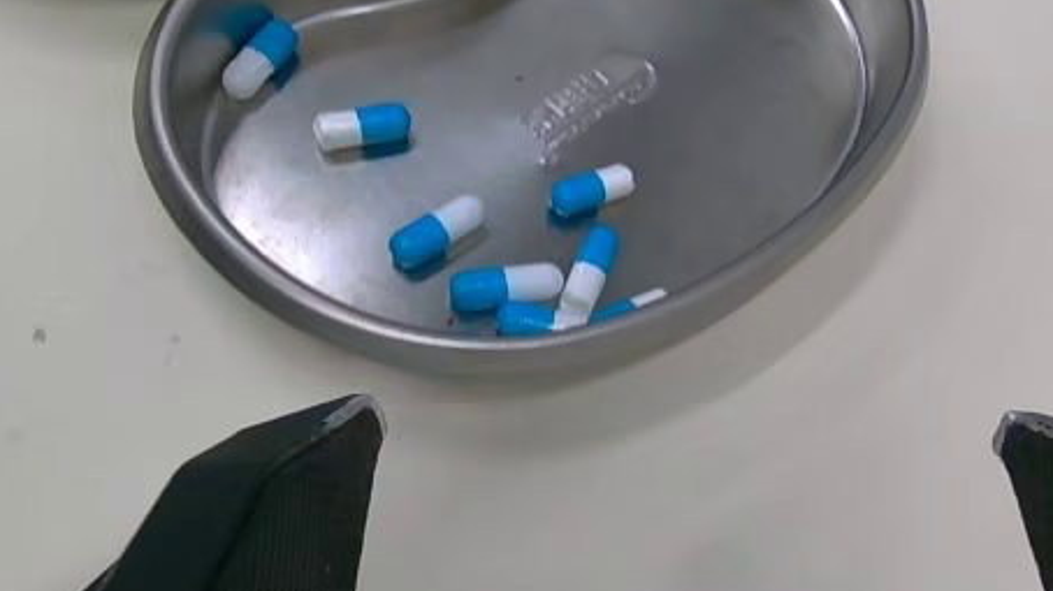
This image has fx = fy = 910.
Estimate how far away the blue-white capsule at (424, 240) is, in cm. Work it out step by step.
True size ≈ 2.1 cm
Endpoints: (393, 258), (480, 211)
Size in the image = √((480 − 393)² + (258 − 211)²) = 99 px
Depth = focal length × true size / size in the image = 910 × 2.1 / 99 = 19.3 cm
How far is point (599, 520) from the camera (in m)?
0.17
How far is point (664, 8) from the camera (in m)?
0.22
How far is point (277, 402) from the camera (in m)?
0.16
